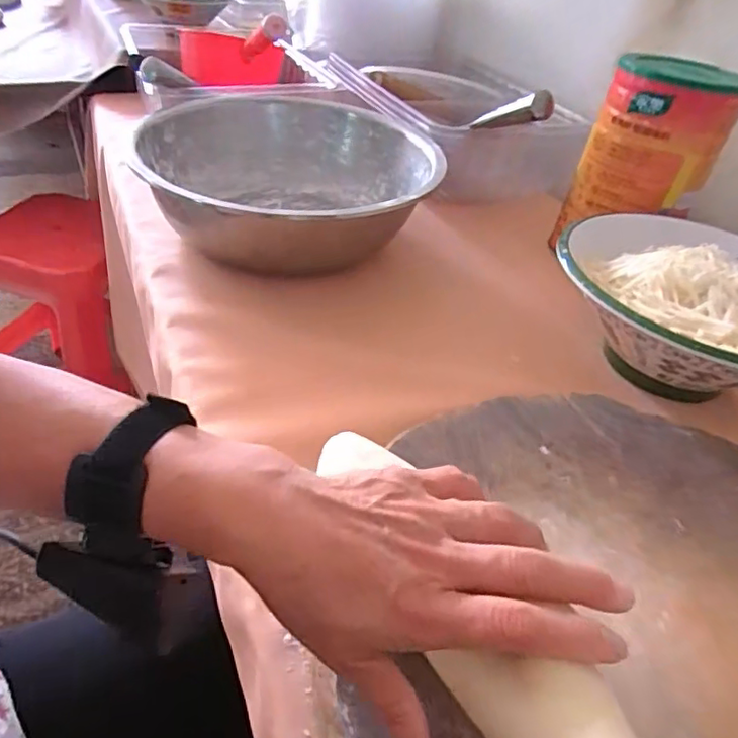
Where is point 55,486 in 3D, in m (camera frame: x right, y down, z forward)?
(-0.145, 0.053, 0.266)

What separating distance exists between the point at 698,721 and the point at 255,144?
0.68m

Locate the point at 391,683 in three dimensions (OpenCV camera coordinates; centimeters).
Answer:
(0.7, 12.7, 26.1)

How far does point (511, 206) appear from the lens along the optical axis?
2.752 feet

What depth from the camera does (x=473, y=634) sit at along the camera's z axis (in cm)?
25.2

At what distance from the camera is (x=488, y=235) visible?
2.540 feet

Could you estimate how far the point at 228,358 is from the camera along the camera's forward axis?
1.616 ft

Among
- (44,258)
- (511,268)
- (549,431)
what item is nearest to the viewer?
(549,431)

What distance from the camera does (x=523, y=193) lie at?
0.88 metres

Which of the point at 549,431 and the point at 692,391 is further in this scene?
the point at 692,391

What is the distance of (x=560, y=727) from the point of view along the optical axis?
0.24 metres

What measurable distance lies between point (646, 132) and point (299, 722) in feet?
1.96

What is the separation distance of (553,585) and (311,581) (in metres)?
0.10

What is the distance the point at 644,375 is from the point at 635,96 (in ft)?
0.93

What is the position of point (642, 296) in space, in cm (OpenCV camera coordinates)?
(22.1, -6.3, 51.0)

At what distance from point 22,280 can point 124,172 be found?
0.39 m

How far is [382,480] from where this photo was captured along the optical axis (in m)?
0.28

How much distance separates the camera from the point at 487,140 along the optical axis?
2.435 feet

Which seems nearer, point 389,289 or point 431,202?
point 389,289

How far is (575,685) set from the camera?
245 mm

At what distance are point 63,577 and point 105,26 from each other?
1236mm

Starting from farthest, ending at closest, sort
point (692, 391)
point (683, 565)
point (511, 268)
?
point (511, 268) → point (692, 391) → point (683, 565)

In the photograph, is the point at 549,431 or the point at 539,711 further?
the point at 549,431
